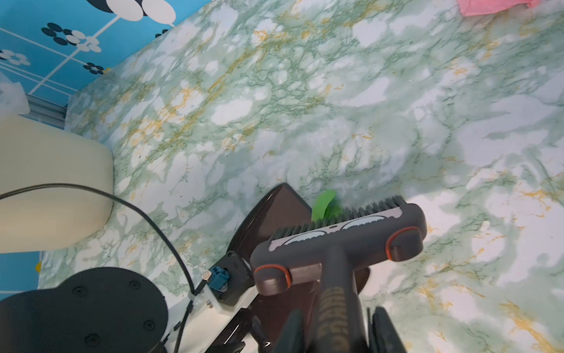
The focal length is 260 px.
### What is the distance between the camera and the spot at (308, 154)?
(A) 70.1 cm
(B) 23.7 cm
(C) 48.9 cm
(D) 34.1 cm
(D)

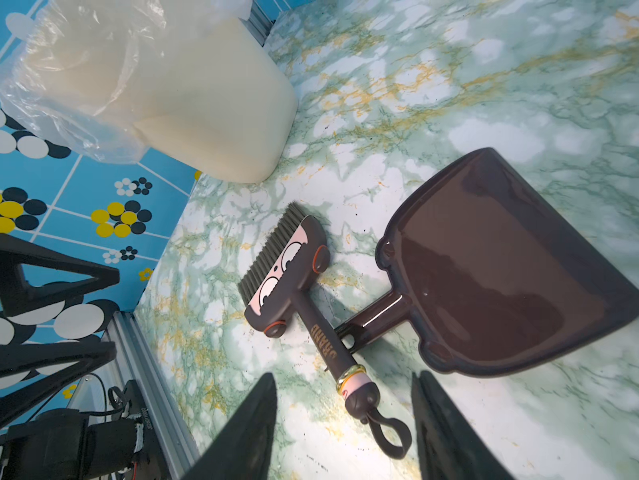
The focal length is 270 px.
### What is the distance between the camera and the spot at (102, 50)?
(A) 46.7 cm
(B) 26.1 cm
(B)

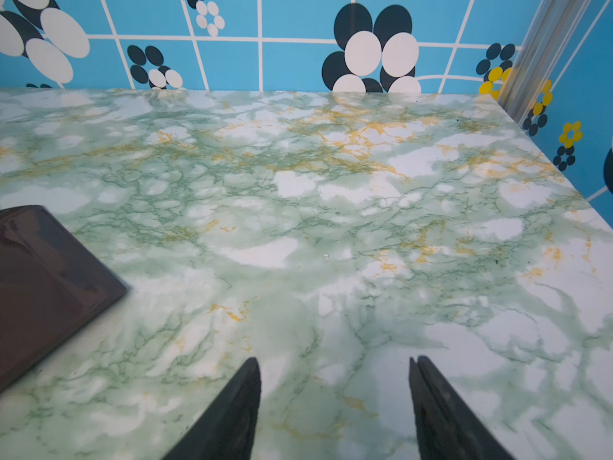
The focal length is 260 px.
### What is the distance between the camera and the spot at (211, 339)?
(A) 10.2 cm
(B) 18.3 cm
(B)

